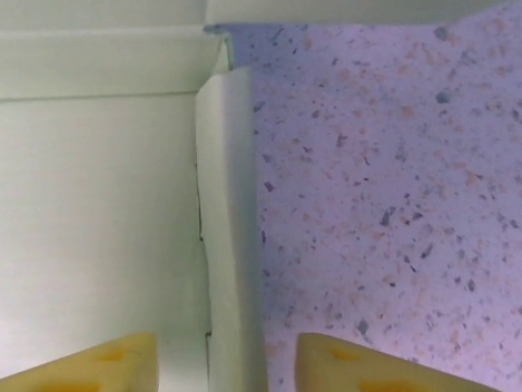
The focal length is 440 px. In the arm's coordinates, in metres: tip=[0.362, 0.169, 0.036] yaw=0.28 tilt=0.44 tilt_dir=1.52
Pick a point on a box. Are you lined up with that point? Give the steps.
Box: at (58, 204)
Going straight down, the gripper lands at: (226, 354)
Offset right in the picture ≈ -0.039 m
Offset up in the picture ≈ 0.032 m
Picture right, in the arm's axes = (cos(yaw), sin(yaw)) = (cos(0.28), sin(0.28)) = (0.961, 0.276)
Picture up, in the arm's axes = (-sin(yaw), cos(yaw)) = (-0.276, 0.961)
Move = offset right × picture right + offset up × picture up = -0.039 × (0.961, 0.276) + 0.032 × (-0.276, 0.961) = (-0.046, 0.020) m
New position = tip + move = (0.362, 0.169) + (-0.046, 0.020) = (0.316, 0.189) m
Length of the move = √((-0.046)² + 0.020²) = 0.050 m
Lined up (within 0.02 m)? 0.050 ≥ 0.02, so no
